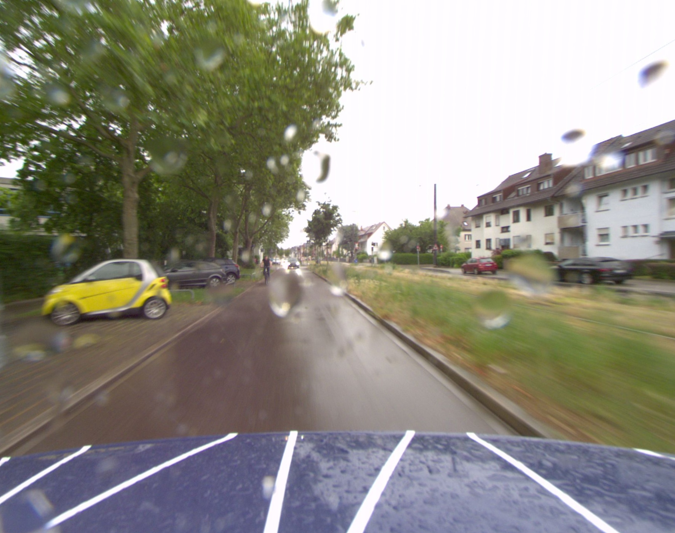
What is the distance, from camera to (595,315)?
36.5ft

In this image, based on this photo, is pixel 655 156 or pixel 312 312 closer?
pixel 312 312

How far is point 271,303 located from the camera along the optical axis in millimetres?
12267

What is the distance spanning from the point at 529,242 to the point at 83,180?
3963 cm

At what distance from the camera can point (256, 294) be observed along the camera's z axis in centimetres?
1533

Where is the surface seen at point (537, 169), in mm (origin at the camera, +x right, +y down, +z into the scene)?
(23918, -12008, 45839)

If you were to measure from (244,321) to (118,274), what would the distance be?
3249 millimetres

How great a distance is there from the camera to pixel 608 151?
115ft

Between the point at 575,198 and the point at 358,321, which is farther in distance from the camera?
the point at 575,198

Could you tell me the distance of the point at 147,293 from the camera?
7.83 metres

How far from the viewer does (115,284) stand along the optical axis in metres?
7.55

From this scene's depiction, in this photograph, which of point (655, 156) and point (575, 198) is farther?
point (575, 198)

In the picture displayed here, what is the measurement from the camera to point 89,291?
717 centimetres

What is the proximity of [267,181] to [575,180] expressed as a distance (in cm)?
3191

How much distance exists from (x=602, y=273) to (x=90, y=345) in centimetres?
2260

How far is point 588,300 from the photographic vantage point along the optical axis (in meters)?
13.7

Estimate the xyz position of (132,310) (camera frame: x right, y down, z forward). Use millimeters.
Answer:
(-4934, 1048, 7685)

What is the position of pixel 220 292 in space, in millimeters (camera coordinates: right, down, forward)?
(-4818, 1050, 13387)

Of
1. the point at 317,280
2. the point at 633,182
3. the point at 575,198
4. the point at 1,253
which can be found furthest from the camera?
the point at 575,198

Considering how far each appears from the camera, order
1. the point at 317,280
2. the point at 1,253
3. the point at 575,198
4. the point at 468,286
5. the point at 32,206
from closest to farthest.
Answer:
the point at 1,253
the point at 32,206
the point at 468,286
the point at 317,280
the point at 575,198

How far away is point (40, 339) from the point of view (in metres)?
6.29

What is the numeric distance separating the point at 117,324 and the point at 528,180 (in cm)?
4644

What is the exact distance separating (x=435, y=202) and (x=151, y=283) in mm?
45129
